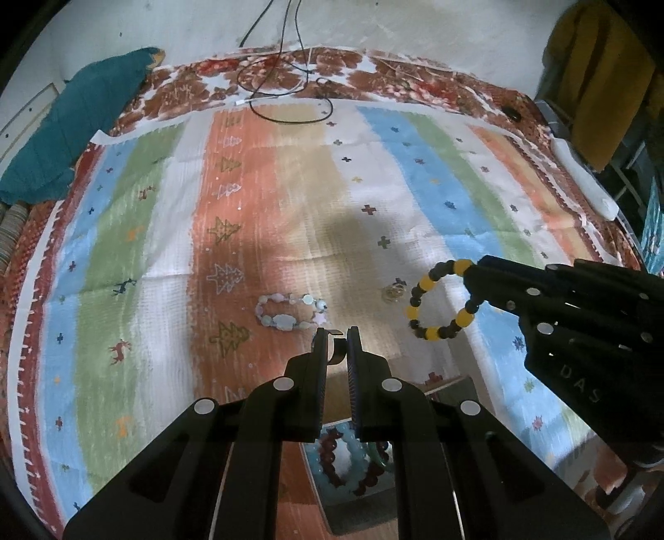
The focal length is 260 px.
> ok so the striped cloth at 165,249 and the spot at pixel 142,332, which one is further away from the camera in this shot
the striped cloth at 165,249
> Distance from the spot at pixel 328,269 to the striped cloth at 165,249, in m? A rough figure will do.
0.20 m
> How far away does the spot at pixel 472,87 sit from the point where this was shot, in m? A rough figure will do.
0.69 m
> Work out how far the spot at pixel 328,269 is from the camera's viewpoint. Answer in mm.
284 mm
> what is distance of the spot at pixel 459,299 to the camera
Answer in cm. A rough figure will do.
28 cm
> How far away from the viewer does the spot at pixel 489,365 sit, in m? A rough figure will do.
0.24 m
